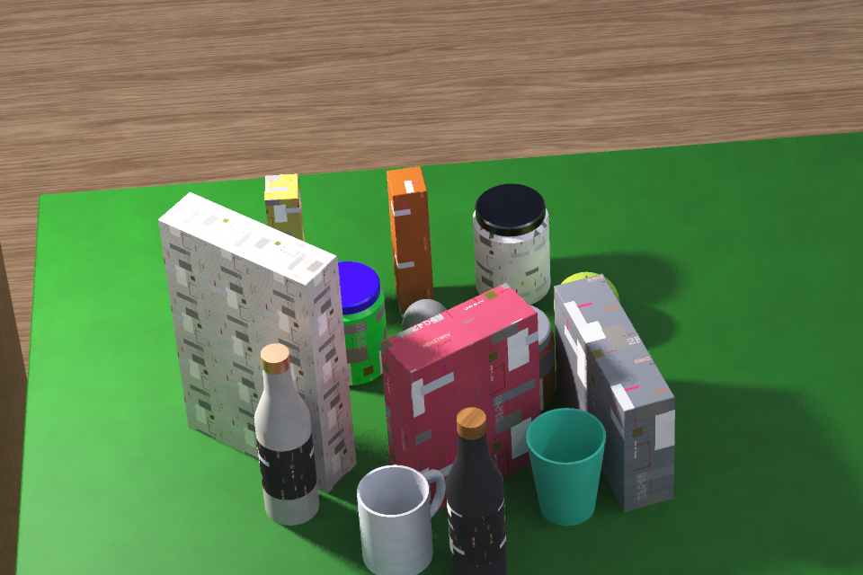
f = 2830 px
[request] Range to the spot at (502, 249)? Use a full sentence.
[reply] From the lens, the spot at (502, 249) is about 10.8 feet away.
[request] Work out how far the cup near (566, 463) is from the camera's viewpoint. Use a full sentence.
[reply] In this image, the depth of the cup near (566, 463) is roughly 9.9 feet.
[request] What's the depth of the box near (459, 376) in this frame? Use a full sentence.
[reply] The distance from the camera to the box near (459, 376) is 9.8 feet.
